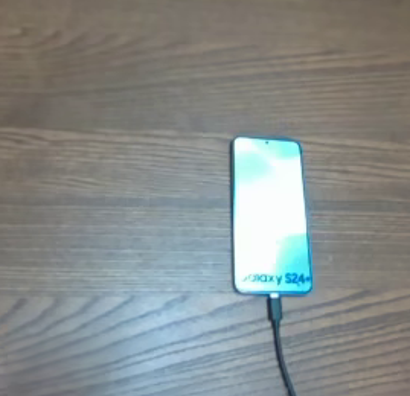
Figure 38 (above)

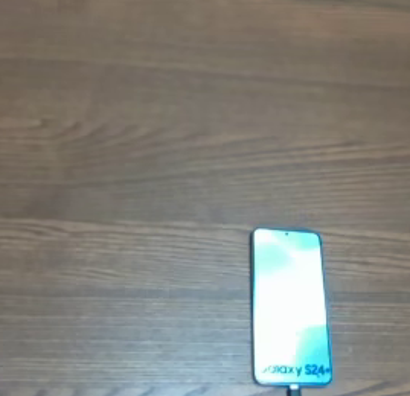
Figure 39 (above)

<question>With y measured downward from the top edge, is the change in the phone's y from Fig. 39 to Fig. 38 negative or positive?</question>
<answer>negative</answer>
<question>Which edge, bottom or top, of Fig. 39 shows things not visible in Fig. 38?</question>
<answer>top</answer>
